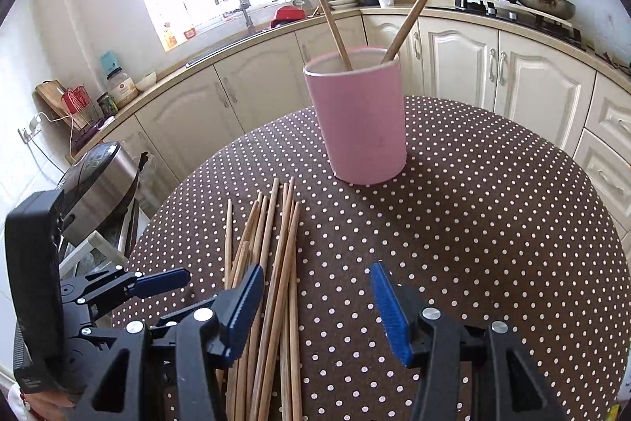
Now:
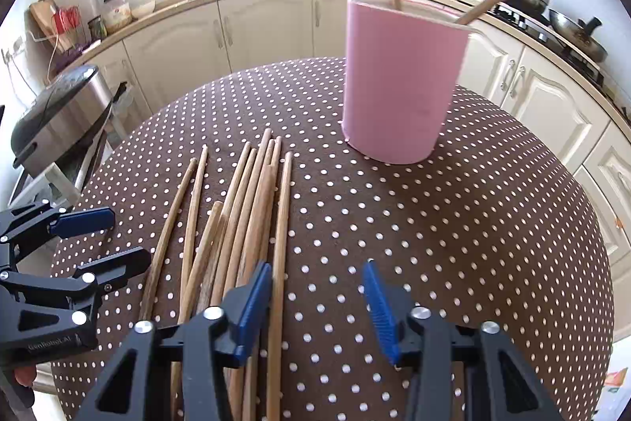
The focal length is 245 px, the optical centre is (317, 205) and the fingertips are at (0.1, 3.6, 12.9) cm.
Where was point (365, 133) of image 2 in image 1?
[345, 167]
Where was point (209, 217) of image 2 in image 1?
[239, 253]
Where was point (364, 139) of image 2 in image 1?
[345, 171]
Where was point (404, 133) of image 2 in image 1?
[372, 159]
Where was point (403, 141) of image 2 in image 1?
[374, 166]
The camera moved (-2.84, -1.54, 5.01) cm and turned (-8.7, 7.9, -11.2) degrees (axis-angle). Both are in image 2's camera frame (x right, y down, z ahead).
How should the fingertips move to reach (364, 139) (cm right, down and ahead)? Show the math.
In image 1: (345, 171)
Lens distortion: small
With the camera's turn undone = (345, 171) rotated by (8.7, -7.9, 11.2) degrees = (321, 136)
Shift in x = 321 - 364 = -43 px
Pixels from centre = 321 - 317 = 4 px
Depth = (focal length * move right - pixels from centre * move ahead) / shift = (245 * (-2.84) - 4 * 5.01) / (-43) = (-695.8 - 20.04) / (-43) = -715.84 / (-43) = 16.6 cm
Right of the camera ≈ 3.3 cm
Down from the camera ≈ -4.7 cm
From the fingertips = (right, down, depth) - fingertips = (3.3, -4.7, 16.6) - (0.1, 3.6, 12.9) = (3.2, -8.3, 3.7) cm
Between the fingers? no
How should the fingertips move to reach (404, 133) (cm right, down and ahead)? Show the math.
In image 1: (372, 159)
Lens distortion: too large to triangulate
Depth by eye ≈ 14.3 cm
Right of the camera ≈ 5.5 cm
Down from the camera ≈ -4.6 cm
From the fingertips = (right, down, depth) - fingertips = (5.5, -4.6, 14.3) - (0.1, 3.6, 12.9) = (5.4, -8.2, 1.4) cm
Between the fingers? no
